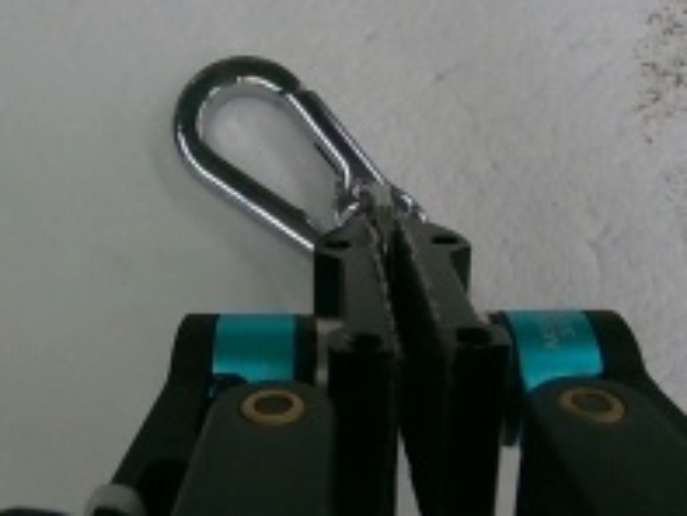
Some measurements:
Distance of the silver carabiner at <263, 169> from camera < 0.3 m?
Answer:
Yep.
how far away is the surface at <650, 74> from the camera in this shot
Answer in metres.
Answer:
0.135
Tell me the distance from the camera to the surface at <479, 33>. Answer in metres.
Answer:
0.134
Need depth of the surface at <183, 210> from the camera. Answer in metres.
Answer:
0.128
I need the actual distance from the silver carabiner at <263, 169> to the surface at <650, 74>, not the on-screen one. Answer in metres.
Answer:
0.070
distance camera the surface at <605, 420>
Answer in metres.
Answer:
0.072
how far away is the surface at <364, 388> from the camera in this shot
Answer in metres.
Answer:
0.081
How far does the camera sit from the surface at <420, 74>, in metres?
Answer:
0.133
